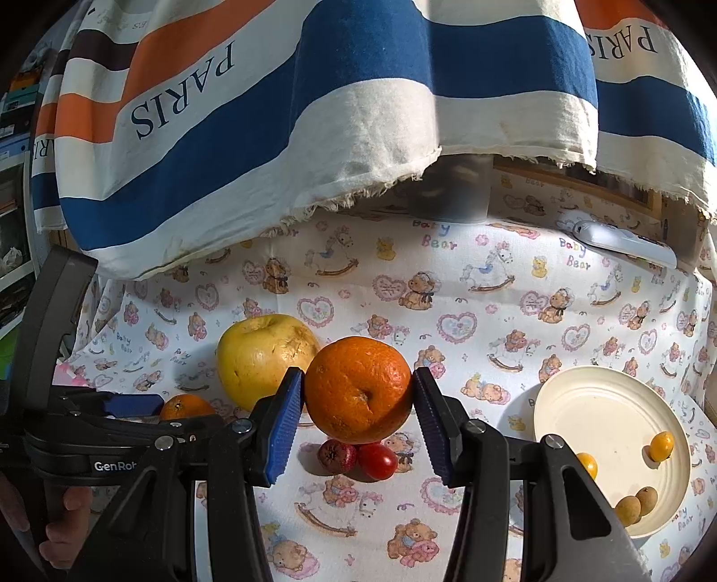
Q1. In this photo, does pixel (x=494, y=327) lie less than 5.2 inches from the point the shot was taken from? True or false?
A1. false

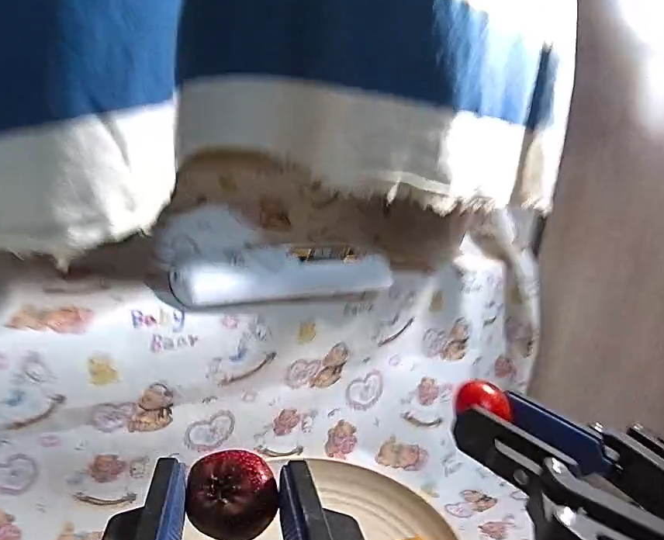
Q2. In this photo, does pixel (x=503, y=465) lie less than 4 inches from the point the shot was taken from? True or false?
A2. false

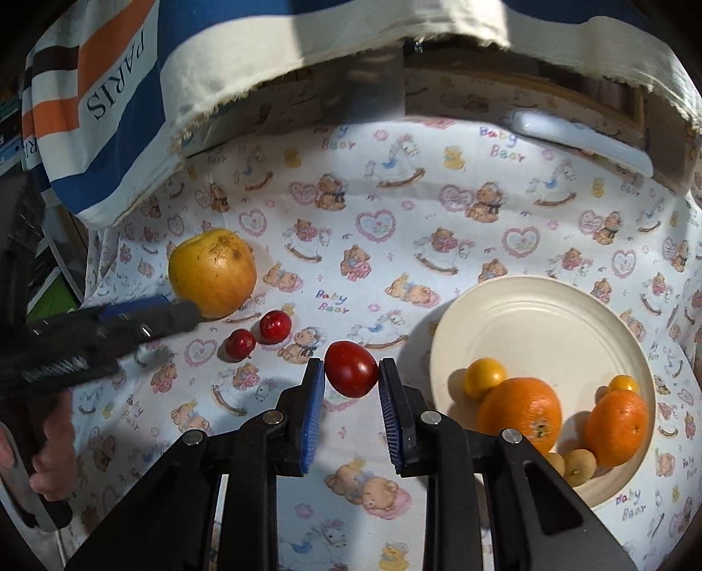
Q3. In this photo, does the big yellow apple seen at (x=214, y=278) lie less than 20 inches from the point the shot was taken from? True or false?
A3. true

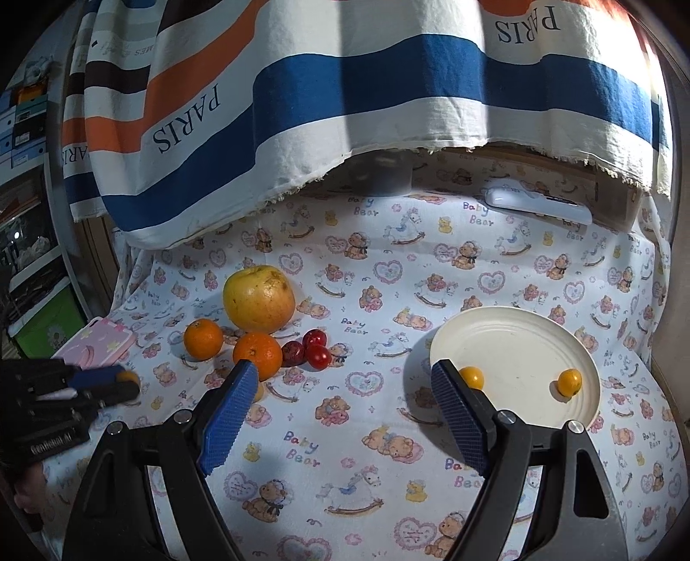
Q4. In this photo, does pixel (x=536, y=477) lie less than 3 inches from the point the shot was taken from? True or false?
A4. false

